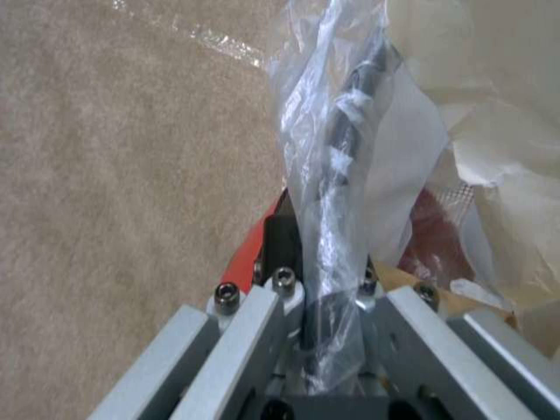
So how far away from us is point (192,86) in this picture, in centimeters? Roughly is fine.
57cm
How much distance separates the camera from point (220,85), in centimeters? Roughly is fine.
60cm
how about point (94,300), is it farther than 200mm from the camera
Yes
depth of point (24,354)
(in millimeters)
351mm
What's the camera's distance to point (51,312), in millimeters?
374mm
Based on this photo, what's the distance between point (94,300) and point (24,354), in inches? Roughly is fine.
3in
